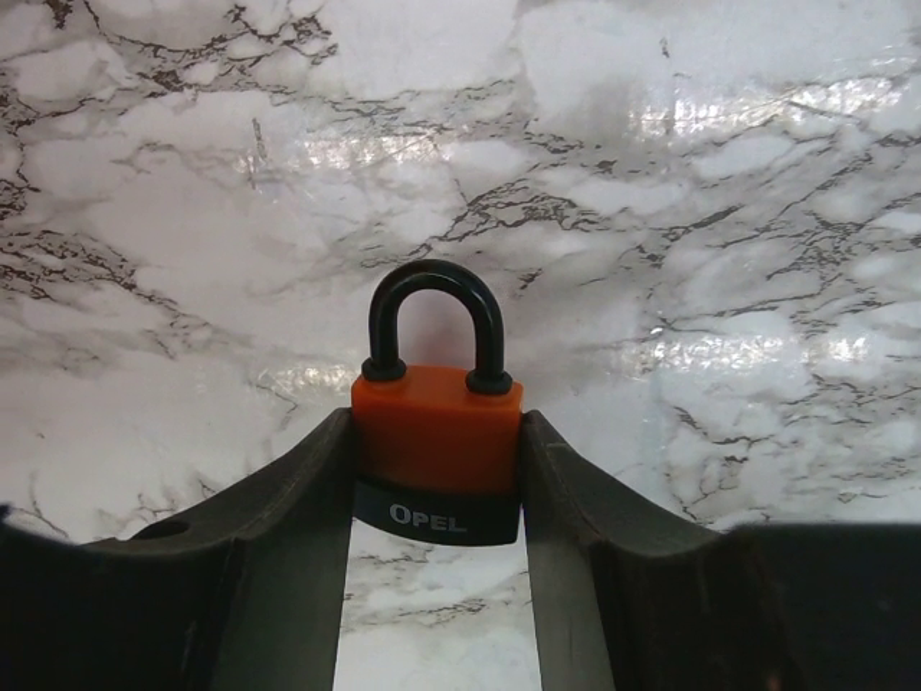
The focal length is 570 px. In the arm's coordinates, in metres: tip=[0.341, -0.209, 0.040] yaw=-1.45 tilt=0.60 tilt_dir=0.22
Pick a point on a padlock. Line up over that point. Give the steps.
Padlock: pixel (436, 425)
Where the gripper would land: (440, 423)
Gap right in the image ≈ 0.001 m
Gap up in the image ≈ 0.006 m
Image right, in the arm's axes = (cos(yaw), sin(yaw)) = (cos(-1.45), sin(-1.45)) = (0.121, -0.993)
Image up, in the arm's axes = (-sin(yaw), cos(yaw)) = (0.993, 0.121)
Move = gap right × image right + gap up × image up = 0.001 × (0.121, -0.993) + 0.006 × (0.993, 0.121) = (0.006, 0.000) m
New position = tip + move = (0.341, -0.209) + (0.006, 0.000) = (0.347, -0.209) m
Distance to move = √(0.006² + 0.000²) = 0.006 m
Already lined up (within 0.02 m)? 0.006 < 0.02, so yes
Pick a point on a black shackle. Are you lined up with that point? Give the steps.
Black shackle: pixel (423, 274)
Where the gripper would land: (440, 423)
Gap right in the image ≈ -0.002 m
Gap up in the image ≈ 0.042 m
Image right, in the arm's axes = (cos(yaw), sin(yaw)) = (cos(-1.45), sin(-1.45)) = (0.121, -0.993)
Image up, in the arm's axes = (-sin(yaw), cos(yaw)) = (0.993, 0.121)
Move = gap right × image right + gap up × image up = -0.002 × (0.121, -0.993) + 0.042 × (0.993, 0.121) = (0.041, 0.007) m
New position = tip + move = (0.341, -0.209) + (0.041, 0.007) = (0.382, -0.202) m
Distance to move = √(0.041² + 0.007²) = 0.042 m
Lined up (within 0.02 m)? 0.042 ≥ 0.02, so no
